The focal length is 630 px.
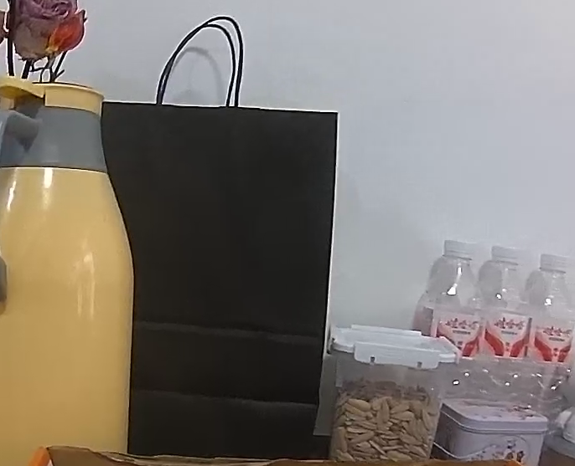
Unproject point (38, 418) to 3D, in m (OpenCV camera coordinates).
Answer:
(-0.168, 0.125, 0.387)

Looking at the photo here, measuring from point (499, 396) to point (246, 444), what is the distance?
11.52 inches

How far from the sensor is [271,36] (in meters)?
0.667

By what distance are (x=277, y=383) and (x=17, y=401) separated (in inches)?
9.59

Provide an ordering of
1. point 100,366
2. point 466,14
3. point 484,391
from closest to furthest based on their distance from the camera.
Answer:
1. point 100,366
2. point 484,391
3. point 466,14

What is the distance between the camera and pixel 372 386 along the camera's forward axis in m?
0.550

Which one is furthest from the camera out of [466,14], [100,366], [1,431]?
[466,14]

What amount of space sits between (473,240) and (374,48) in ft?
0.785

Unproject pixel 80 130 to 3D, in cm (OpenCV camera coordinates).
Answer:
(-14.4, -7.7, 42.9)

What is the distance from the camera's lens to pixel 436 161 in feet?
2.276

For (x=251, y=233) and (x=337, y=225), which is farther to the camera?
(x=337, y=225)

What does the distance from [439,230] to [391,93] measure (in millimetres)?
159

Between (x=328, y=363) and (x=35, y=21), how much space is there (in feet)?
1.325

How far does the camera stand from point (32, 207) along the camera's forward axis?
1.298 feet

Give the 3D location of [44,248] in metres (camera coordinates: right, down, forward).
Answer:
(-0.160, 0.007, 0.392)

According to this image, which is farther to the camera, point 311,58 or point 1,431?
point 311,58

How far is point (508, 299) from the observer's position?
0.685 m

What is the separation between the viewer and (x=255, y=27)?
2.180 feet

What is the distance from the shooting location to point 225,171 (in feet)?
1.826

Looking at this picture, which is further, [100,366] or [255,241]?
[255,241]

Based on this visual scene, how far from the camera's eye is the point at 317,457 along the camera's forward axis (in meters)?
0.580

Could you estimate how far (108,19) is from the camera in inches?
25.24

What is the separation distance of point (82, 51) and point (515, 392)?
596 mm
